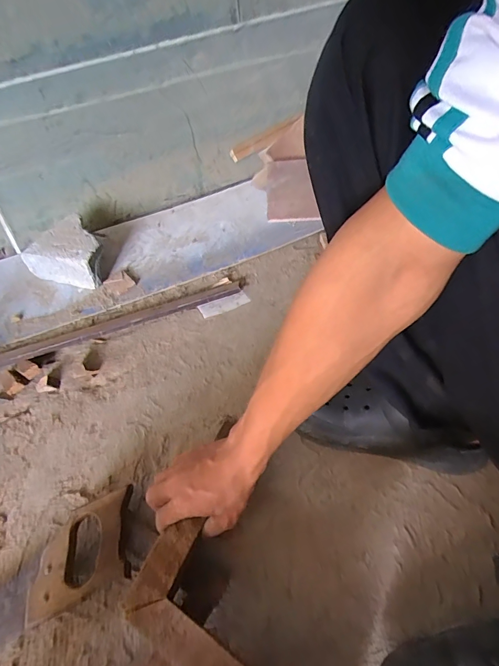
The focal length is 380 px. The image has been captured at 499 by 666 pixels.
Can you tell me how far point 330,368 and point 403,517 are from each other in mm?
311

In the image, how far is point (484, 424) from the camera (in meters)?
0.358

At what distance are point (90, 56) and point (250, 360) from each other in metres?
0.641

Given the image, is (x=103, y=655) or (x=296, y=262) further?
(x=296, y=262)

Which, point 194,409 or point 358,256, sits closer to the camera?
point 358,256

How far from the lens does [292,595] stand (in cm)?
44.2

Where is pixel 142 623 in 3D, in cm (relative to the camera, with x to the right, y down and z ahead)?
(-10.7, 29.2, 38.5)

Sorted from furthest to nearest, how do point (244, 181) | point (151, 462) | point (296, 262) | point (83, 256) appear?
point (244, 181) → point (296, 262) → point (83, 256) → point (151, 462)

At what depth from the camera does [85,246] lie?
68.5 centimetres

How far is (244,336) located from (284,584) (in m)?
0.359

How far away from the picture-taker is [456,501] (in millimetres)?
490

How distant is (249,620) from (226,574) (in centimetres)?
5.1

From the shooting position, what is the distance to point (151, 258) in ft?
2.518

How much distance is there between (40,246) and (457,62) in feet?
2.218

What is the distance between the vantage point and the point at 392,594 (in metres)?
0.435

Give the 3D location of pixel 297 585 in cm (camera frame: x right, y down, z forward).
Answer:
(5.6, 29.4, 44.8)

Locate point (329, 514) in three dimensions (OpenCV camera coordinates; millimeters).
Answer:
(102, 232, 492)

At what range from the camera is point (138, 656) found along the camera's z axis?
16.27 inches

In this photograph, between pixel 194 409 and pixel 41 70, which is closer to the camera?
pixel 194 409

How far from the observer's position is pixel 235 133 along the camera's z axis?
33.70 inches

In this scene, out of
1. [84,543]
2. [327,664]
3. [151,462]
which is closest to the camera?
[327,664]

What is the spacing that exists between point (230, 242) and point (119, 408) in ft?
1.286

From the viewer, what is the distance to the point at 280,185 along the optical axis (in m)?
0.800
